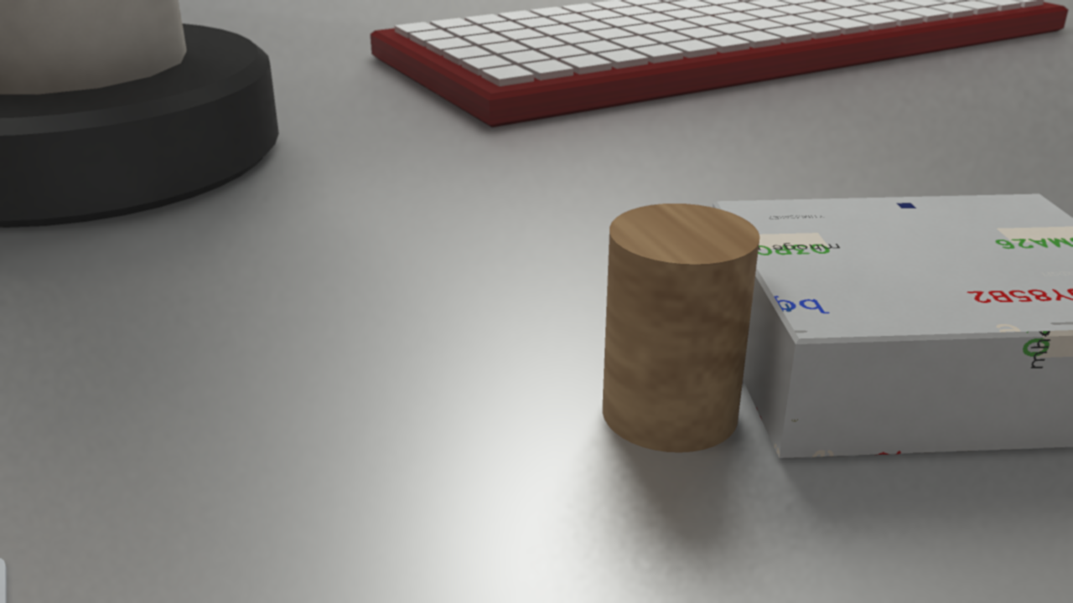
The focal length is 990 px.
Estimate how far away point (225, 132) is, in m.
0.331
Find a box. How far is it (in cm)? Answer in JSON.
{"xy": [911, 324], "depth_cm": 19.7}
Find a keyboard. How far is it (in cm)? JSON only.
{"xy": [678, 47], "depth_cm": 44.7}
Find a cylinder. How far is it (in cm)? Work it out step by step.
Location: (677, 324)
Edge pixels: (671, 452), (686, 203)
Apparent size = sqrt((686 - 671)^2 + (452 - 203)^2) = 249 px
Actual size ≈ 5.2 cm
Depth = focal length * actual size / apparent size = 990 * 5.2 / 249 = 20.7 cm
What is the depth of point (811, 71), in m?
0.470
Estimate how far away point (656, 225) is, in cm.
20.2
